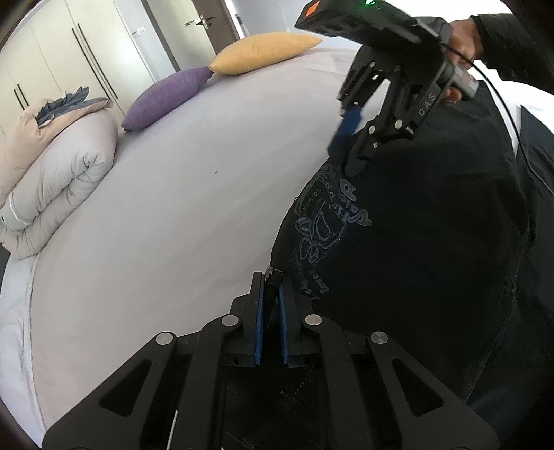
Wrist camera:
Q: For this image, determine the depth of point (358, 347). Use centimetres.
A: About 6.6 centimetres.
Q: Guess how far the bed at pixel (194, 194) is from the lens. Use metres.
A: Close to 0.313 metres.
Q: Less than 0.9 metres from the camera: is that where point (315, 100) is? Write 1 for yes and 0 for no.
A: 1
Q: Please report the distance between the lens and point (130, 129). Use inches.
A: Approximately 24.4 inches.
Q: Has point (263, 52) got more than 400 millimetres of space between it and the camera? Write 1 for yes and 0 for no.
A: 1
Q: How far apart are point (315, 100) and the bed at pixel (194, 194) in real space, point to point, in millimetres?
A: About 297 millimetres apart.
